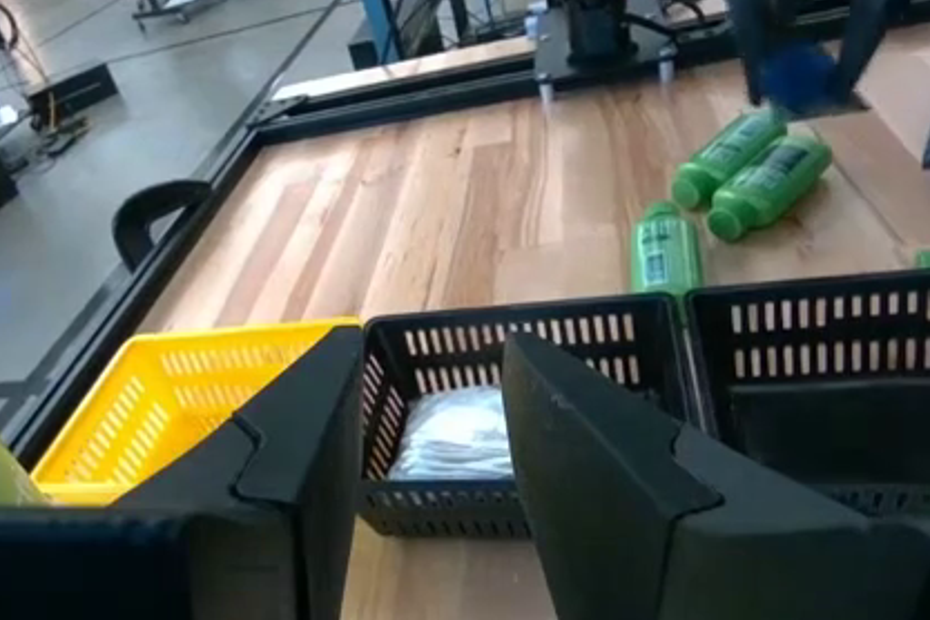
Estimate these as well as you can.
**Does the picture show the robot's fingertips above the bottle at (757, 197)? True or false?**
False.

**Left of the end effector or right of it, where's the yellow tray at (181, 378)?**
left

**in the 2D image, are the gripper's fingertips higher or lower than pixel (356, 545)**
Higher.

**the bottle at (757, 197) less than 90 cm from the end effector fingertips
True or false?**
True.

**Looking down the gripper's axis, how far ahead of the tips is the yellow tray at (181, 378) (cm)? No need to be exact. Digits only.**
28

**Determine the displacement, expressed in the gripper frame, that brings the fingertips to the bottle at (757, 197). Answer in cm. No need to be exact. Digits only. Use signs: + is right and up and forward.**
[22, -6, 32]

